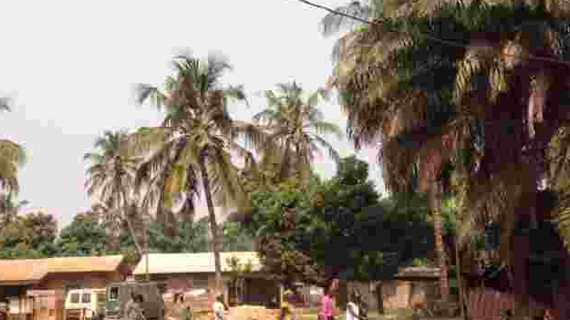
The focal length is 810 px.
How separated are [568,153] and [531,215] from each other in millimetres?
2992

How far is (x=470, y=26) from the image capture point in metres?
20.5

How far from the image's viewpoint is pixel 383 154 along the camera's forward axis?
76.1 feet

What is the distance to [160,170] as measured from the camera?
3383cm

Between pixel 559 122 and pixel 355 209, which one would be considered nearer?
pixel 559 122

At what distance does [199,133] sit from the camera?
33.5 metres

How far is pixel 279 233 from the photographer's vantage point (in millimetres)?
38942

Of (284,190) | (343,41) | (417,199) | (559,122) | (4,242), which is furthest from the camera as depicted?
(4,242)

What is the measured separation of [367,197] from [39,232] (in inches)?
1581

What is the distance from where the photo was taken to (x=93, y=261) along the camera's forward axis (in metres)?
43.5

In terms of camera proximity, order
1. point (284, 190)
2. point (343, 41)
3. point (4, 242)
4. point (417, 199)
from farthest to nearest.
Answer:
point (4, 242) → point (284, 190) → point (417, 199) → point (343, 41)

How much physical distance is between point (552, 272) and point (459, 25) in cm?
771

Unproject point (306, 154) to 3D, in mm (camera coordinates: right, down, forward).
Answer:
(1215, -315, 45990)

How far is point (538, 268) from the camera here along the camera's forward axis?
25419 mm

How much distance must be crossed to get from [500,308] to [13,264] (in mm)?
27965

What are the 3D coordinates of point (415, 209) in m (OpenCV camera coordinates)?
(5.73, 2.16, 36.61)

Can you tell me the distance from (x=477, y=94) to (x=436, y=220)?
34.0 feet

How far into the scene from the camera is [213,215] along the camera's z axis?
112 ft

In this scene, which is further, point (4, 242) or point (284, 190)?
point (4, 242)

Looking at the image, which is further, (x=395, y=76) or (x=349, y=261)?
(x=349, y=261)

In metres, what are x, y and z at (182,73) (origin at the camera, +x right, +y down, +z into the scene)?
(-4.28, -3.63, 33.76)

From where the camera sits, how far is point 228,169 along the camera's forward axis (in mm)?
34011

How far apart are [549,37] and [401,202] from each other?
48.0 feet
